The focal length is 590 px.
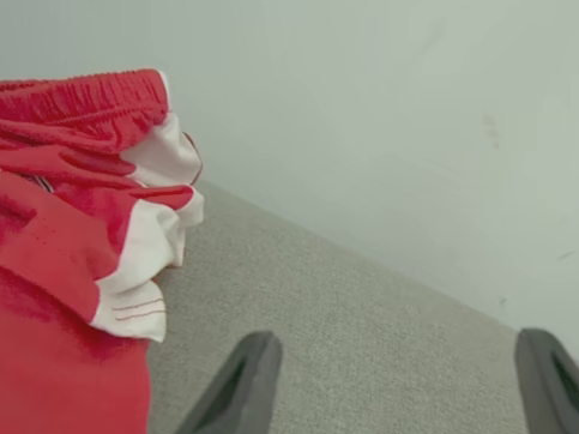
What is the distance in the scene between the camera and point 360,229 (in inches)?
21.95

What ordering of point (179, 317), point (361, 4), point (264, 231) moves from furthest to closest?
point (361, 4) → point (264, 231) → point (179, 317)

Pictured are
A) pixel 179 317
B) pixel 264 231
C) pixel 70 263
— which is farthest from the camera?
pixel 264 231

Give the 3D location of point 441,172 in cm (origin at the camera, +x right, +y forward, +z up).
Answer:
(13.8, 53.0, 4.1)

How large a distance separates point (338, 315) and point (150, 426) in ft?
0.435

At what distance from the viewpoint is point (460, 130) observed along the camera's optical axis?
1.684 feet

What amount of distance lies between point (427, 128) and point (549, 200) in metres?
0.139

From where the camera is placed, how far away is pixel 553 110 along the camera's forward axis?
501mm

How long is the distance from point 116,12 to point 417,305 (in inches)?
12.91

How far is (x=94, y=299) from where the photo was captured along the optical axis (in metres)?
0.191

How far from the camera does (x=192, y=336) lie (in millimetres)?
259

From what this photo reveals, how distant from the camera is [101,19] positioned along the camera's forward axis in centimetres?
49.7

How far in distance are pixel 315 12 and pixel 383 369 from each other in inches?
12.20

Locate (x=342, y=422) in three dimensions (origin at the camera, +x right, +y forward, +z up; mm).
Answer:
(22, 247, -88)

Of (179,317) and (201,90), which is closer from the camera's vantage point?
(179,317)

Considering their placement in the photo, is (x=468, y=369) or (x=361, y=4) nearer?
(x=468, y=369)

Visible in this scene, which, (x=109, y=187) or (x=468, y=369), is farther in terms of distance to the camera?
(x=468, y=369)

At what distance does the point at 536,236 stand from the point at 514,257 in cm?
2.9

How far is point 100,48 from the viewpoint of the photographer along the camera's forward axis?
1.659 ft

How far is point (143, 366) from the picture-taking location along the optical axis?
0.630 feet

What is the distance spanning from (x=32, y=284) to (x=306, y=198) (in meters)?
0.373

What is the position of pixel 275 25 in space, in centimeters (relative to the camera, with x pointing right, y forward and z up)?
(-1.1, 49.2, 15.2)

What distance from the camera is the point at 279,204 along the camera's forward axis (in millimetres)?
552
